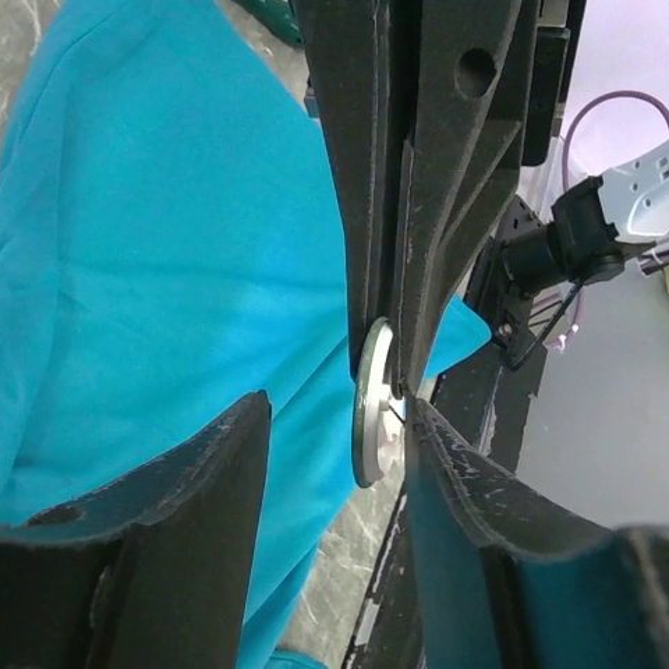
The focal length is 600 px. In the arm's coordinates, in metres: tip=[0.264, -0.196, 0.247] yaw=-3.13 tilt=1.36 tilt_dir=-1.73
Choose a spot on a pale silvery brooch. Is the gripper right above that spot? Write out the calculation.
Pale silvery brooch: at (374, 418)
Where the gripper would land: (336, 408)
Gap right in the picture ≈ 0.003 m
Gap up in the picture ≈ -0.004 m
Picture right, in the arm's axes = (cos(yaw), sin(yaw)) = (cos(-3.13), sin(-3.13)) = (-1.000, -0.012)
Picture up, in the arm's axes = (-sin(yaw), cos(yaw)) = (0.012, -1.000)
Move = gap right · picture right + gap up · picture up = 0.003 · (-1.000, -0.012) + (-0.004) · (0.012, -1.000) = (-0.003, 0.004) m
Goal = tip + move = (0.264, -0.196) + (-0.003, 0.004) = (0.261, -0.192) m
Length of the move = √((-0.003)² + 0.004²) = 0.005 m
Lined up (within 0.02 m)? 0.005 < 0.02, so yes
